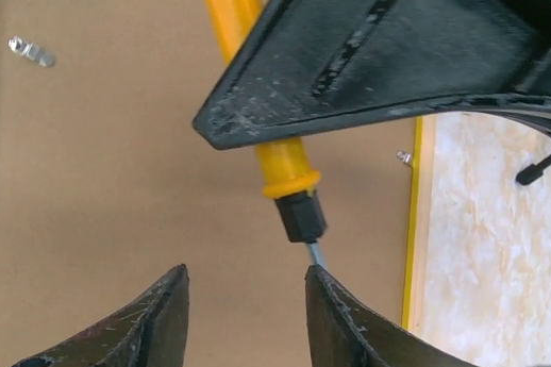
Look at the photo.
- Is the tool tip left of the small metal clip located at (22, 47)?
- no
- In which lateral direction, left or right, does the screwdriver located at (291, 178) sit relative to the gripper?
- right
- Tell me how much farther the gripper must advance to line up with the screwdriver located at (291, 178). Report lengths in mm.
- 16mm
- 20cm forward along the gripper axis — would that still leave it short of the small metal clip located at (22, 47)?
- no
